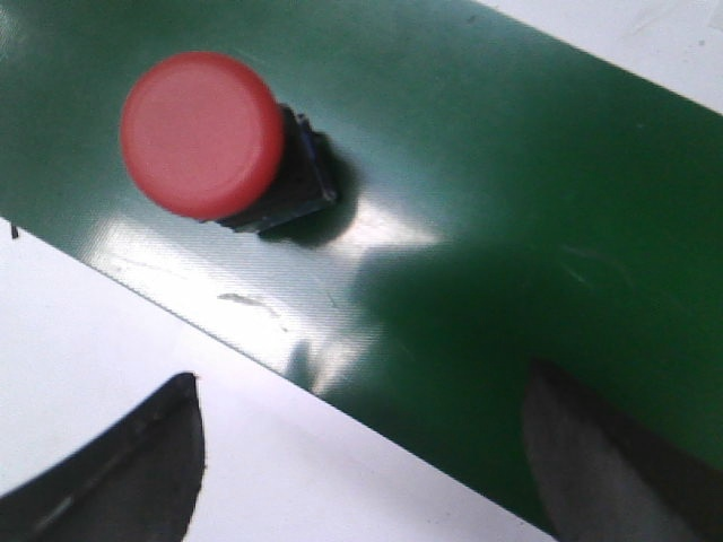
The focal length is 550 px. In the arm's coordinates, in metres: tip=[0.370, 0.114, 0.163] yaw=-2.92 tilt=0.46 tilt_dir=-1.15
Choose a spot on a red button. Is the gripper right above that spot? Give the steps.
Red button: at (201, 129)
Going straight down, the gripper lands at: (388, 369)
Gap right in the image ~ -0.035 m
Gap up in the image ~ 0.062 m
Image right, in the arm's axes = (cos(yaw), sin(yaw)) = (cos(-2.92), sin(-2.92)) = (-0.976, -0.220)
Image up, in the arm's axes = (-sin(yaw), cos(yaw)) = (0.220, -0.976)
Move = gap right * image right + gap up * image up = -0.035 * (-0.976, -0.220) + 0.062 * (0.220, -0.976) = (0.048, -0.053) m
New position = tip + move = (0.370, 0.114) + (0.048, -0.053) = (0.418, 0.061) m
Distance to move = sqrt(0.048**2 + (-0.053)**2) = 0.072 m
Lined up (within 0.02 m)? 0.072 >= 0.02, so no
